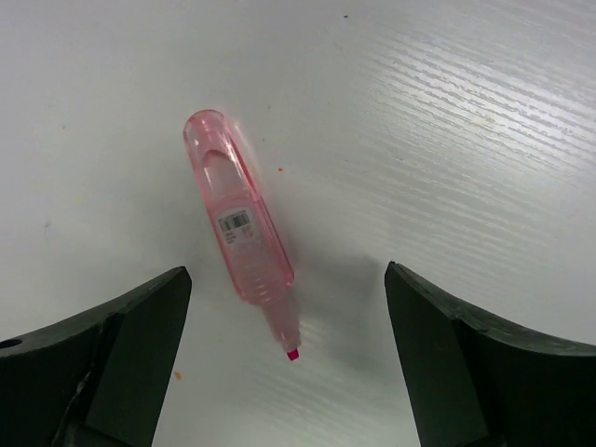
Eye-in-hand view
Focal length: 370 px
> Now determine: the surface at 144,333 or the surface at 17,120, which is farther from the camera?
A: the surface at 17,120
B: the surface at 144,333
A
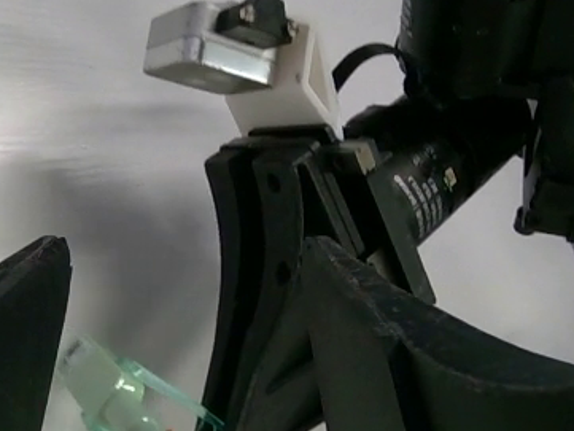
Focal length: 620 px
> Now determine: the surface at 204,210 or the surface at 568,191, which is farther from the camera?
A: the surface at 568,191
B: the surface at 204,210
B
